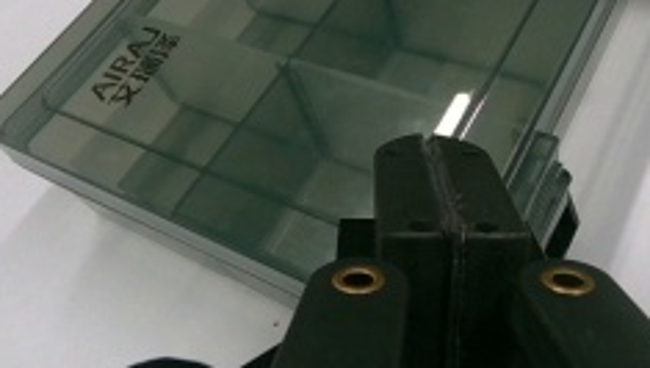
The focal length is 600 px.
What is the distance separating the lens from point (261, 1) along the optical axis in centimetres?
22.9

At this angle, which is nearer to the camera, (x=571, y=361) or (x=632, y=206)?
(x=571, y=361)

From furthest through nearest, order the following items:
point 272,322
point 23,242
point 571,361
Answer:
1. point 23,242
2. point 272,322
3. point 571,361

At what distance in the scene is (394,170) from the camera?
0.348ft

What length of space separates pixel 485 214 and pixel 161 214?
0.082m

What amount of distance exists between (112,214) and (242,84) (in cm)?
7.3

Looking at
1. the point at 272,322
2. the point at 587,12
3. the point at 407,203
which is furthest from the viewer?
the point at 272,322

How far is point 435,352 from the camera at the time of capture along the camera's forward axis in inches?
3.40

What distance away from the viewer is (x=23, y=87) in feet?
0.569

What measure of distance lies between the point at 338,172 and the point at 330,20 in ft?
0.141

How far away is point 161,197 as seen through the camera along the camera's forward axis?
0.144 m

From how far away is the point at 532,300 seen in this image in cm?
7.2

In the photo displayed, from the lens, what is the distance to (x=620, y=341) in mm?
63

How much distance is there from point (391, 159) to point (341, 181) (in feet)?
0.215

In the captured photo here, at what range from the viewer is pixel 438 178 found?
0.334 ft

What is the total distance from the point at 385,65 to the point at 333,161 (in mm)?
43

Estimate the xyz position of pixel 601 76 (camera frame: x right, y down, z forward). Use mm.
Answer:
(86, -34, 181)

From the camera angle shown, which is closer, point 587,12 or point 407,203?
point 407,203

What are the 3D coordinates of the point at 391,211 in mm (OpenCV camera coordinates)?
(10, 4, 91)

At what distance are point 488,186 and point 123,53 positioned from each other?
0.404 feet

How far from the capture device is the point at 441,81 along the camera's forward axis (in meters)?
0.194

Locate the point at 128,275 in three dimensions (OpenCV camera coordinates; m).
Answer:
(-0.059, 0.028, 0.186)

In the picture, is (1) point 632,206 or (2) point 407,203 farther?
(1) point 632,206
